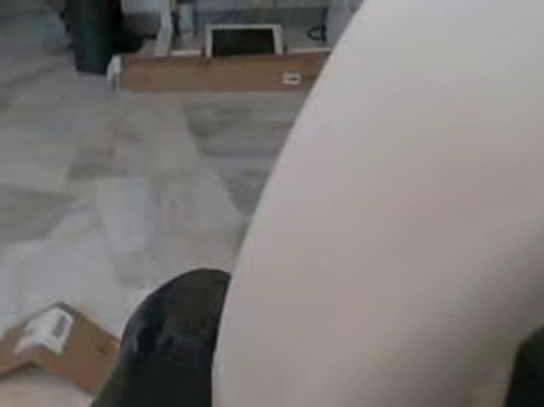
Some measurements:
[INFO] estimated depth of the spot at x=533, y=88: 5.7 cm
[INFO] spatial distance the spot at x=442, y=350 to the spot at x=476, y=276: 0.7 cm
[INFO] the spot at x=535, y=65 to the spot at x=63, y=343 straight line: 120.1 cm
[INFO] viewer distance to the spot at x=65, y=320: 122.0 cm
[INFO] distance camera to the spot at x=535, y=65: 5.8 cm
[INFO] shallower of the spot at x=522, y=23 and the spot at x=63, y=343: The spot at x=522, y=23
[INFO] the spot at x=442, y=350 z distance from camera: 6.2 cm
